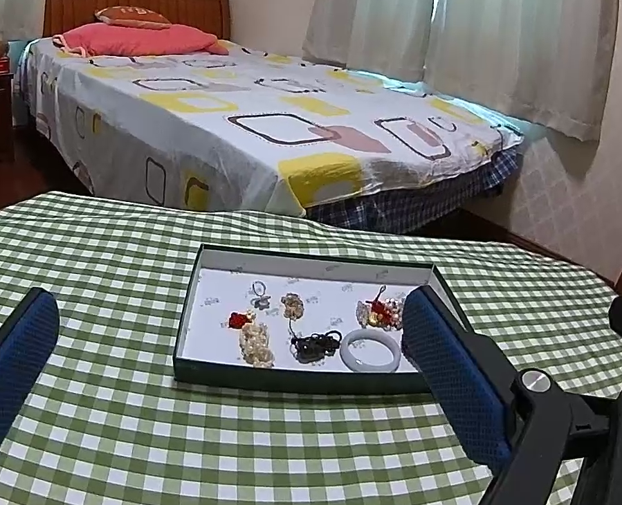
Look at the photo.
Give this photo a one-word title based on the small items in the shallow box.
Jewellery
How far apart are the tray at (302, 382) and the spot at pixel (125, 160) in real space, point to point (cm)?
Just about 95.1 cm.
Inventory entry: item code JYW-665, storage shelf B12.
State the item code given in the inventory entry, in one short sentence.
The item code is JYW-665.
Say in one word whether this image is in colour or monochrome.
Colour
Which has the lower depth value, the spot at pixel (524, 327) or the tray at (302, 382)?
It's the tray at (302, 382).
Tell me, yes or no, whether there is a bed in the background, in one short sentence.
Yes, there is a bed behind the checked cloth.
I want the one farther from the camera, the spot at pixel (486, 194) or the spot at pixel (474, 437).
My answer is the spot at pixel (486, 194).
